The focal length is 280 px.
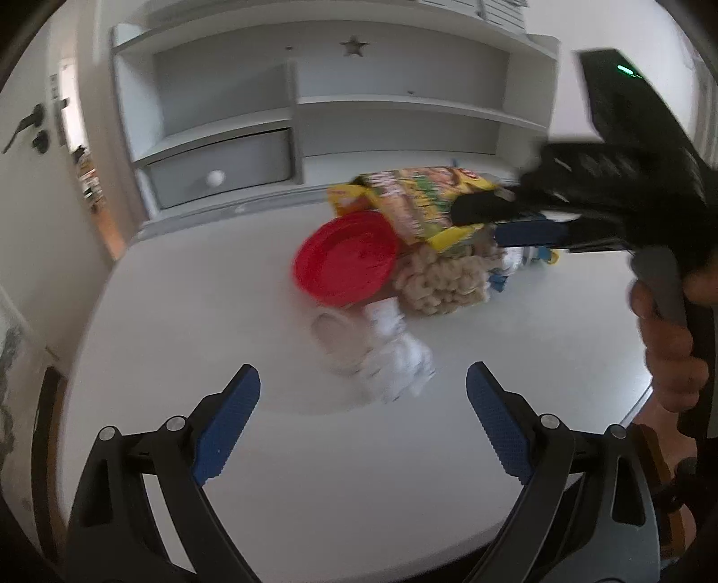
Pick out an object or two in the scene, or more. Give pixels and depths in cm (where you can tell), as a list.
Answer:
- white table [314, 471]: 13.4 cm
- beige knitted mat [449, 278]: 18.6 cm
- red plate [346, 258]: 21.5 cm
- grey drawer [225, 166]: 33.9 cm
- door [36, 135]
- yellow snack box [413, 202]: 17.9 cm

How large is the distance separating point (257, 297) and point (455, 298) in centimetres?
16.2

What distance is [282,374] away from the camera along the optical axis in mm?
179

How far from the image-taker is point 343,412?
6.34 inches

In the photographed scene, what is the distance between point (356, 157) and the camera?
478 millimetres

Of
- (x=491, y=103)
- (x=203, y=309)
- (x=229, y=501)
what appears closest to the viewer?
(x=229, y=501)

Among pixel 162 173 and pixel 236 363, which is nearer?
pixel 236 363

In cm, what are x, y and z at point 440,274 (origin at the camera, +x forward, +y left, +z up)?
(18.7, -5.7, 1.1)

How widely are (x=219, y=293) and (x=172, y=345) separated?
0.066m

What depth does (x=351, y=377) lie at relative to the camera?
0.586ft

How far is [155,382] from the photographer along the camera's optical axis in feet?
0.535

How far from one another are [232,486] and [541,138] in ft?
2.258

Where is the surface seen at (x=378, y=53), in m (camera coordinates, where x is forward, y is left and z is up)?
(0.366, -0.036, 0.435)

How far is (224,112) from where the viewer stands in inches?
14.68

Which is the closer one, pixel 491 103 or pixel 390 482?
pixel 390 482

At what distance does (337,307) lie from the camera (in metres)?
0.217

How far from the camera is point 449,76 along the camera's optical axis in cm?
41.9

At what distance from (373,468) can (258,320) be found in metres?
0.141
